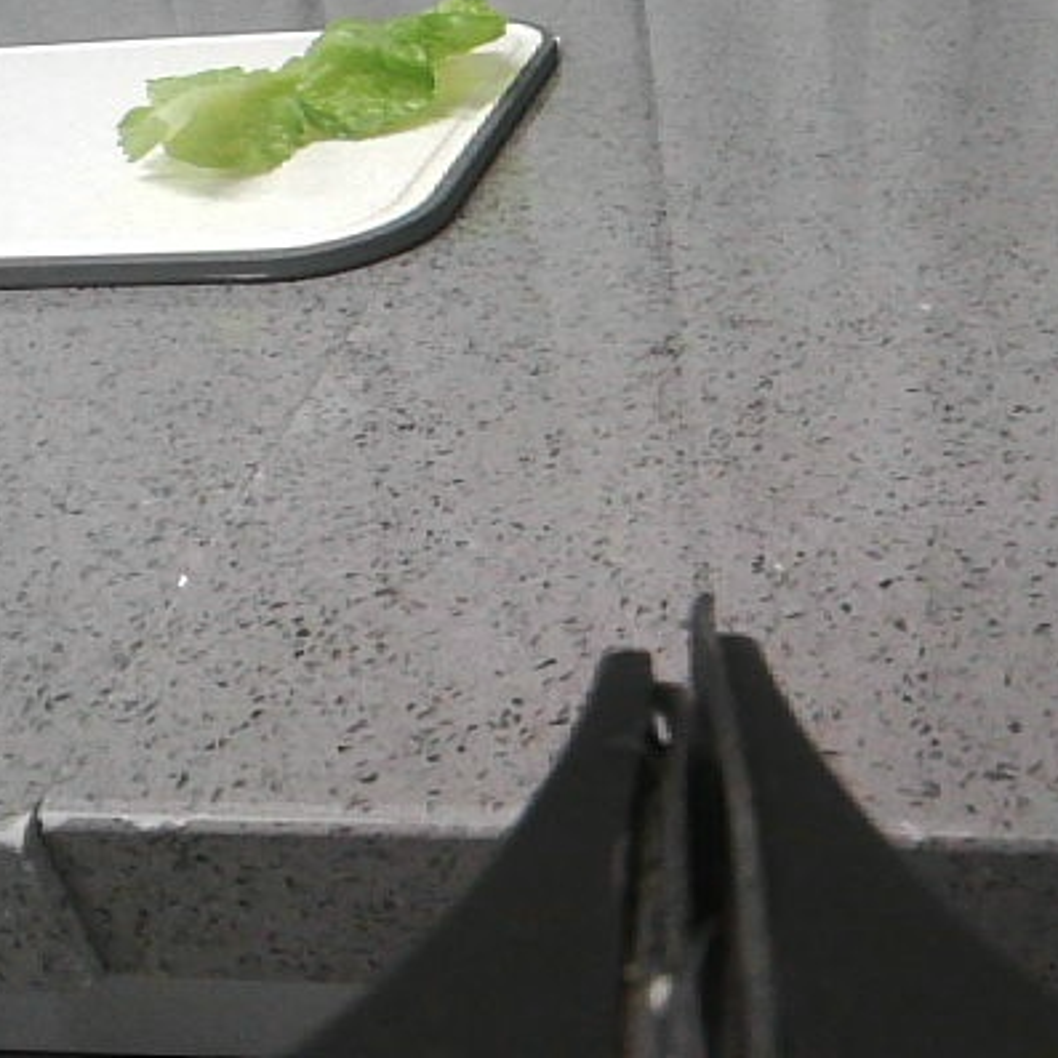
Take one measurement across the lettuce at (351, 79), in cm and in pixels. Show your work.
Real size ~ 14.3 cm
Endpoints: (126, 152), (504, 31)
Size in the image = sqrt((504 - 126)**2 + (152 - 31)**2) = 397 px
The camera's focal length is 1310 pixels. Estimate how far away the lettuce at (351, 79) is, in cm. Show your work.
Distance = focal length * real size / size in the image = 1310 * 14.3 / 397 = 47.2 cm
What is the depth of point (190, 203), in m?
0.416
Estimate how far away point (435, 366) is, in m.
0.322
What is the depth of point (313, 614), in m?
0.244
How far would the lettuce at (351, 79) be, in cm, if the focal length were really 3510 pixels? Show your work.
Distance = focal length * real size / size in the image = 3510 * 14.3 / 397 = 126.4 cm
